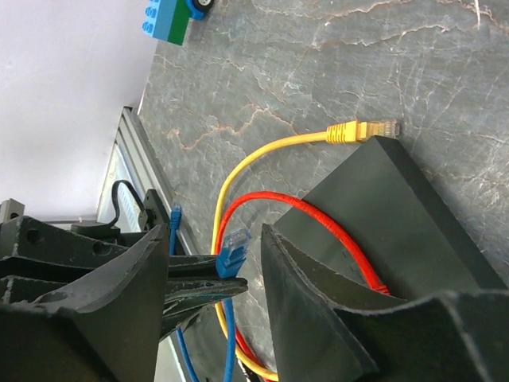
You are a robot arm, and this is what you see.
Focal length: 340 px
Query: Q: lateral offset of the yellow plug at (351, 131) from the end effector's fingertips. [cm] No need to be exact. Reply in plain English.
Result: Roughly 9 centimeters right.
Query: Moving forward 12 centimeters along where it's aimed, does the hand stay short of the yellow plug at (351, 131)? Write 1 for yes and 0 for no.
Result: 0
